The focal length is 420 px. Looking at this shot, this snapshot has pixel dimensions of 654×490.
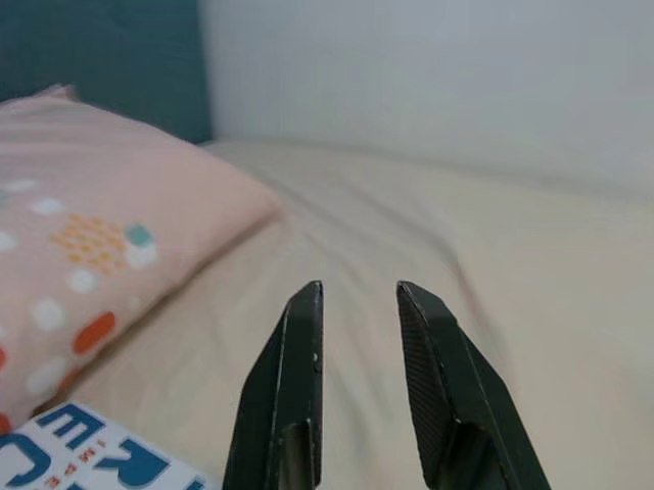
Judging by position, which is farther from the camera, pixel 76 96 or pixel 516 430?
pixel 76 96

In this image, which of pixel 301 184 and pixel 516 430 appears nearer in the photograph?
pixel 516 430

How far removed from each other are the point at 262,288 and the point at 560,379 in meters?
0.299

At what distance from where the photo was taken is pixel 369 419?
310mm

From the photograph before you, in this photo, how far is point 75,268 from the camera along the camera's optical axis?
12.75 inches

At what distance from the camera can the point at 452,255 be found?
0.527 metres

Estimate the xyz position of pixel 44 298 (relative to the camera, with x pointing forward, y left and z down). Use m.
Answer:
(0.295, 0.199, 0.040)

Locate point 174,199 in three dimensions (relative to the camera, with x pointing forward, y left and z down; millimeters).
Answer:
(455, 165, -46)

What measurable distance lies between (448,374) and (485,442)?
0.012m

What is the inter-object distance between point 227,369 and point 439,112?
66.3 cm

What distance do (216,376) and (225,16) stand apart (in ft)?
2.644

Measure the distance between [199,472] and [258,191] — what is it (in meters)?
0.393

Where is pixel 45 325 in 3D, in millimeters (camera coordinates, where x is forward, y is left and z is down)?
(286, 193, 57)

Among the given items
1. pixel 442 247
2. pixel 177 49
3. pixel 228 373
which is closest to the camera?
pixel 228 373

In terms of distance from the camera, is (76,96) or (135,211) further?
(76,96)

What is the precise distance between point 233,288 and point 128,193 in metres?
0.146

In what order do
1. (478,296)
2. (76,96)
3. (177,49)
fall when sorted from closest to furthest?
(478,296) → (76,96) → (177,49)

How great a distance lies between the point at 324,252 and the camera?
537 mm

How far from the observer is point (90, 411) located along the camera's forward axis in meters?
0.302

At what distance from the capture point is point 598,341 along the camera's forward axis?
0.391 m

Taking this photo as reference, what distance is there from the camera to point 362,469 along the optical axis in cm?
27.3

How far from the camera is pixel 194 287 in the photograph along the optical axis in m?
0.463

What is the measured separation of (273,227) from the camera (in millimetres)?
597
